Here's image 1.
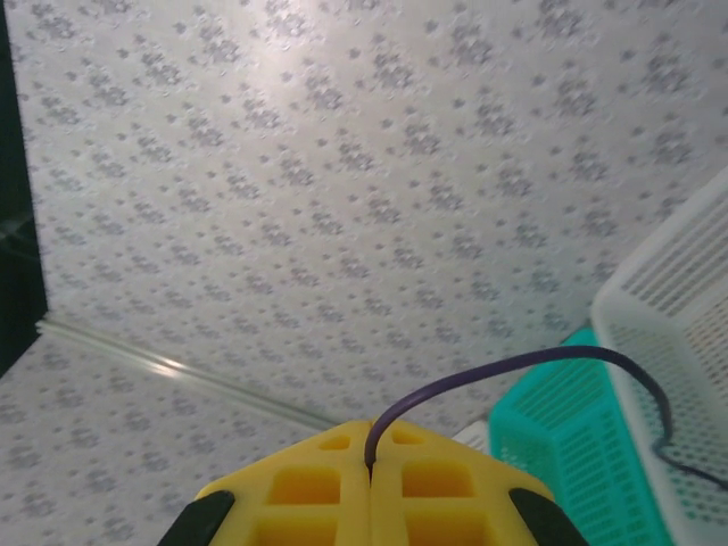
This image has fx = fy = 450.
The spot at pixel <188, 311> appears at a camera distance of 821 millimeters.
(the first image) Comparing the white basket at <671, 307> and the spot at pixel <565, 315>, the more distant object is the spot at pixel <565, 315>.
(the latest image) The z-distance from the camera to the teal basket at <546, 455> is 717 millimeters.
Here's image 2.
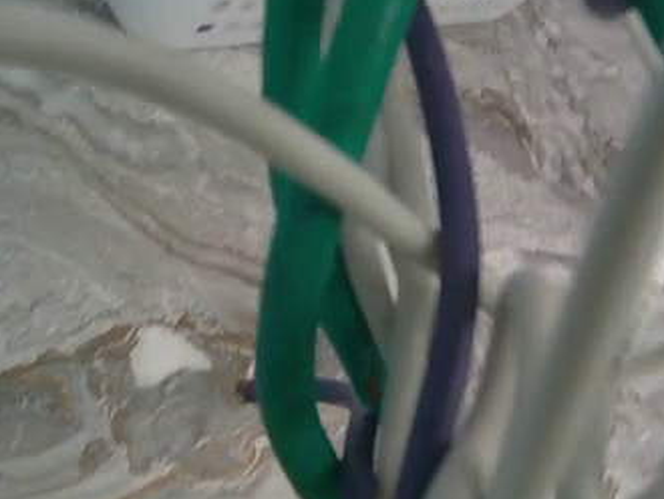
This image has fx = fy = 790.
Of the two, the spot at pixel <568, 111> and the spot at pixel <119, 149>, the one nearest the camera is the spot at pixel <119, 149>.
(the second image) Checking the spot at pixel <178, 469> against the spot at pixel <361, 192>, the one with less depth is the spot at pixel <361, 192>.
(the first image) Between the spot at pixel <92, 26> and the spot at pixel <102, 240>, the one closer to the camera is the spot at pixel <92, 26>.
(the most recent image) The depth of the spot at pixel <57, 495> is 192 millimeters.
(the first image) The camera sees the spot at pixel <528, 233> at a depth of 602 millimeters.
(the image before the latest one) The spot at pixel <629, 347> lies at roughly 556 millimeters from the camera.
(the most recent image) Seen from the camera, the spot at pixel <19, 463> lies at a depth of 193 millimeters.
